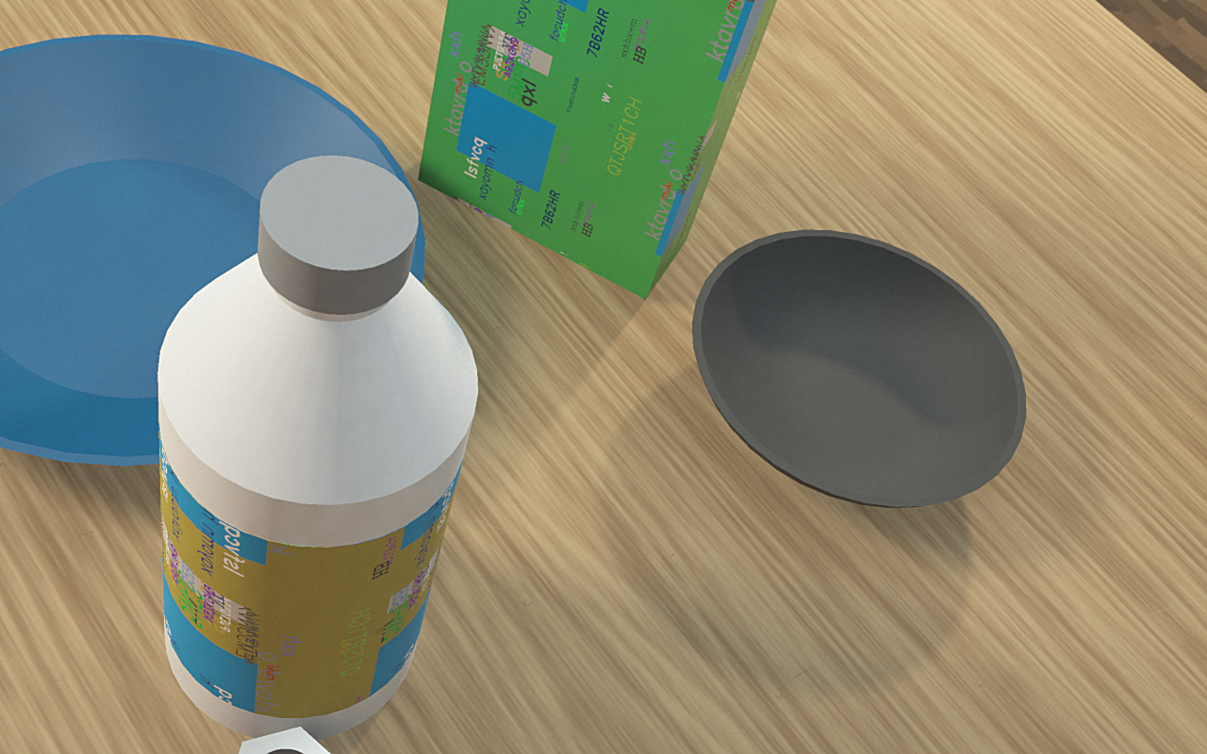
What's the distance from my viewpoint to the bottle at column 309, row 458? Measure in m. Return JSON.
=> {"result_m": 0.303}
Is pixel column 80, row 707 or pixel column 20, row 89 the nearer one? Return JSON.
=> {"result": "pixel column 80, row 707"}
Distance of the bowl at column 858, row 368 from the lens? Measure in m. Return JSON.
=> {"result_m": 0.515}
